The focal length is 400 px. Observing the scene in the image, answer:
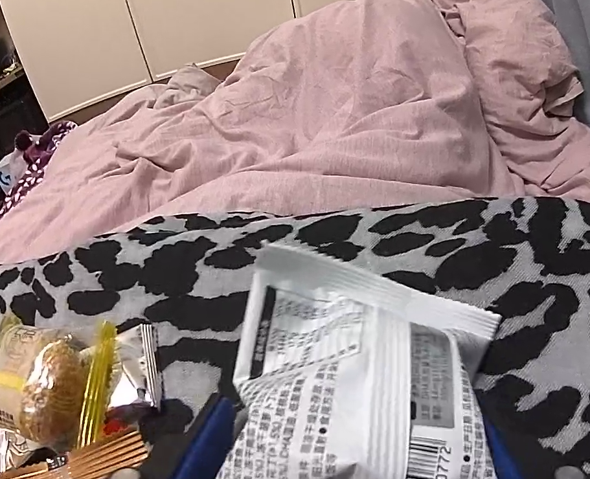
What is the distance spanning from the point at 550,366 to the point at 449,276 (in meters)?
0.053

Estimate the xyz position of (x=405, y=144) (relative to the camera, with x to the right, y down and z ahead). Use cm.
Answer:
(12.5, -11.4, 44.3)

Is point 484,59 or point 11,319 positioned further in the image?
point 484,59

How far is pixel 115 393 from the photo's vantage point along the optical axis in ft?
0.422

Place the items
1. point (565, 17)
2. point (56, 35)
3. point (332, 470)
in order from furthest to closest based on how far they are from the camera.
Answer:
point (56, 35)
point (565, 17)
point (332, 470)

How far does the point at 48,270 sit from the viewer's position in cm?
20.7

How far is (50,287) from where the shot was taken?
0.647 ft

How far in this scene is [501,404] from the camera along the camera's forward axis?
10.8 cm

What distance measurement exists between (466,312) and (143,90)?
1012 mm

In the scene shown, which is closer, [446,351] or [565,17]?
[446,351]

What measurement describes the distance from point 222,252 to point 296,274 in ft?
0.247

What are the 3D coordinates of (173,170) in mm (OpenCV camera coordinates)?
(-180, -104, 564)

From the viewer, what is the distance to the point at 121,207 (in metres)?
0.517

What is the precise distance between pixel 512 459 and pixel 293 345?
0.068 meters

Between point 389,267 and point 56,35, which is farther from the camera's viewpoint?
point 56,35

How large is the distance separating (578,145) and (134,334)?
643 mm

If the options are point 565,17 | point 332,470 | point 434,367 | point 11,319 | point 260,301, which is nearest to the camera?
point 332,470

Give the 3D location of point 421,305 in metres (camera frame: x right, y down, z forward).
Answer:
(0.040, 0.021, 0.120)

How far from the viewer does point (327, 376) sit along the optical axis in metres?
0.094

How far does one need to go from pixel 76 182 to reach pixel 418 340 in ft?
2.248

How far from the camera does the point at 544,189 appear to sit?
515 millimetres

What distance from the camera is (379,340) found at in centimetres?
10.0

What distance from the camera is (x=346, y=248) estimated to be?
175 mm
